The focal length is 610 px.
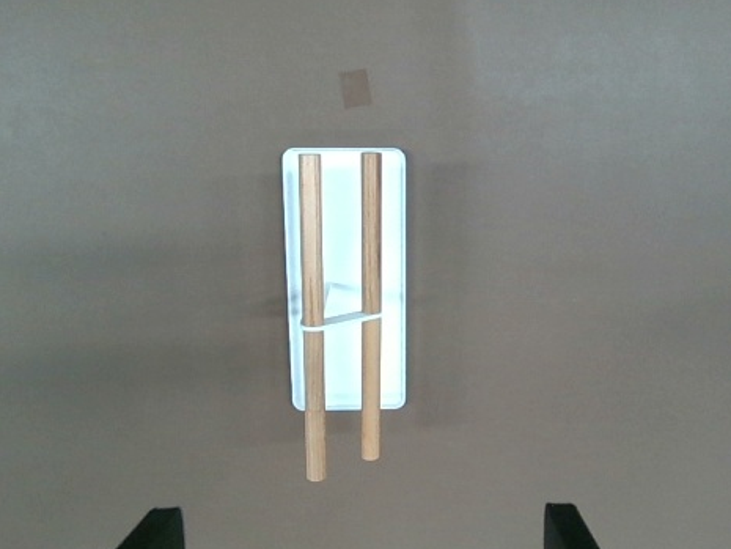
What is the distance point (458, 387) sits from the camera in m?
0.577

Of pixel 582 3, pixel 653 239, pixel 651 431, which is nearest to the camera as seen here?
pixel 582 3

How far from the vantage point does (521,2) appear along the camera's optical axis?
50.7 cm

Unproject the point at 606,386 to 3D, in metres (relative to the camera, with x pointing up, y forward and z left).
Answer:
(-0.109, 0.576, -0.235)

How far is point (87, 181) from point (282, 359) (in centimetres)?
22.8

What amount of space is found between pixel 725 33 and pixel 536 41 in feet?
0.549

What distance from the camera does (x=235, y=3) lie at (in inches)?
20.03

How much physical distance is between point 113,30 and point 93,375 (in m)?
0.301

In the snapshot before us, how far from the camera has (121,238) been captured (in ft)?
1.797

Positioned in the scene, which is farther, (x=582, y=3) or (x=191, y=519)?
(x=191, y=519)

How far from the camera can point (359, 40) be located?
514 millimetres

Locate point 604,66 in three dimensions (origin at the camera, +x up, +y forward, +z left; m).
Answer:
(0.180, 0.517, -0.207)

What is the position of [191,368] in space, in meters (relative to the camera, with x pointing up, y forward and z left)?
(-0.087, 0.572, 0.160)

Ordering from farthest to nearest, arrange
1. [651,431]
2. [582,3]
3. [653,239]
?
[651,431]
[653,239]
[582,3]

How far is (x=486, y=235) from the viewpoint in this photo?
21.52 inches

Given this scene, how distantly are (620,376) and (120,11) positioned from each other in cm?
54.9

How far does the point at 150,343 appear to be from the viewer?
0.567 meters

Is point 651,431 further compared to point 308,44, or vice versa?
point 651,431

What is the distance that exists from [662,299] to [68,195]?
1.787ft

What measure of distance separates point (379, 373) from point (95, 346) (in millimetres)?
271

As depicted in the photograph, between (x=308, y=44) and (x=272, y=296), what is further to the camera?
(x=272, y=296)

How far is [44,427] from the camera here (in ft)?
1.915

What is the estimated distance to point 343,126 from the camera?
20.77 inches
